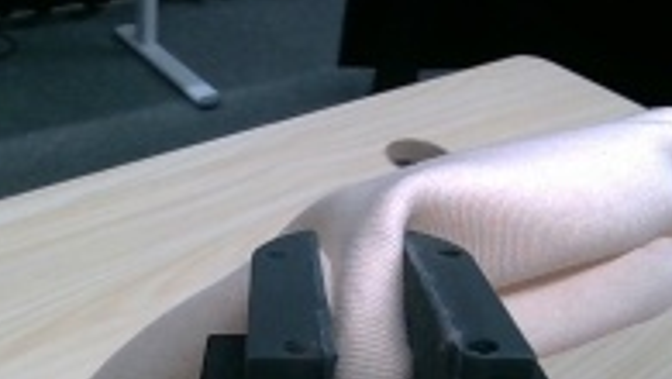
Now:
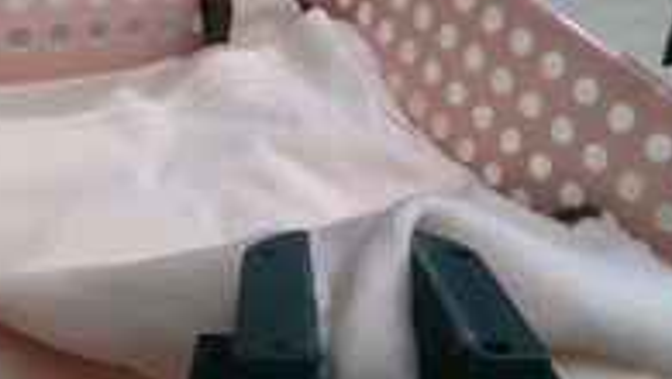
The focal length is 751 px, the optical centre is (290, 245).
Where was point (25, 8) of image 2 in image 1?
out of view
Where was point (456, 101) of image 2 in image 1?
out of view
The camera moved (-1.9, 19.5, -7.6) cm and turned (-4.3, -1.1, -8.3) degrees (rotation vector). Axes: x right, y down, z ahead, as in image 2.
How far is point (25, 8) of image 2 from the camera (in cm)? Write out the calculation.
In image 1: out of view, so can't triangulate
Depth ~ 26.8 cm
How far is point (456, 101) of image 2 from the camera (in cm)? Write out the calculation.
In image 1: out of view, so can't triangulate
Depth ~ 28.6 cm
